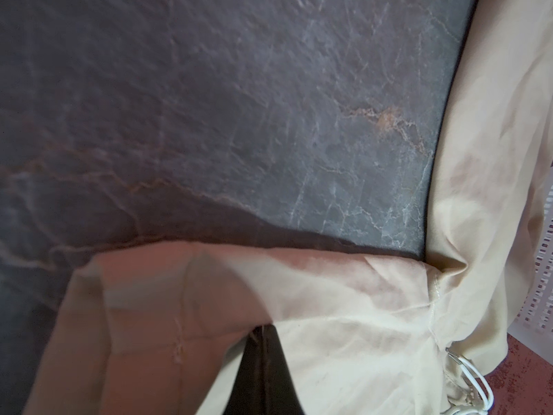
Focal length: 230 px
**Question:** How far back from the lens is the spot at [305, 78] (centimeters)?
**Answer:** 8.7 cm

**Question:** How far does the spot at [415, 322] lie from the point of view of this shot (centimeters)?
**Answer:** 18.4 cm

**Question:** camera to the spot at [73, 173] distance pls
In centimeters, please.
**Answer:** 5.2 cm

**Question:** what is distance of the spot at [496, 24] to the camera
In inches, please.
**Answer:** 5.6 in

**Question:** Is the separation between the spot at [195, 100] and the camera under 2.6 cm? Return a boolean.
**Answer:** false

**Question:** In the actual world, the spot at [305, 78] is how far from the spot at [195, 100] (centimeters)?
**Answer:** 4.3 cm

